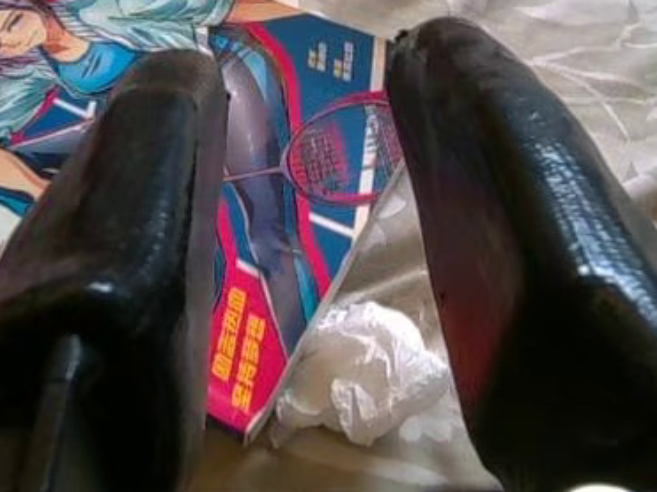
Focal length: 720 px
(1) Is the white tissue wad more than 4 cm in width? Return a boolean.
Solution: true
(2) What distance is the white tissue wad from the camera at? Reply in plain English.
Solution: Measured from the camera, the white tissue wad is 23.1 cm away.
